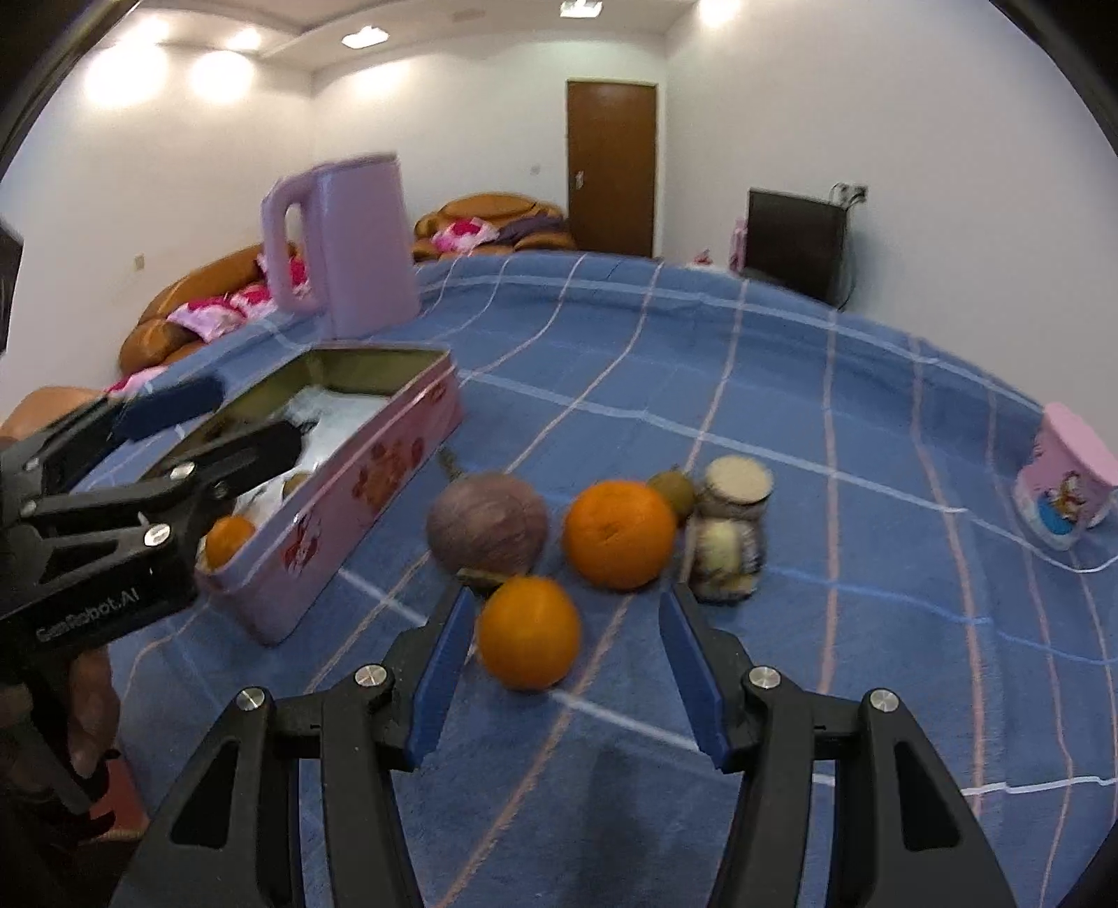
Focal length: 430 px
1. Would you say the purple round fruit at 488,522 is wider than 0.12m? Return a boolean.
False
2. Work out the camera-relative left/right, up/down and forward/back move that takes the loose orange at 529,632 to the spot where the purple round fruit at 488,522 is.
Left 0.016m, up 0.034m, forward 0.021m.
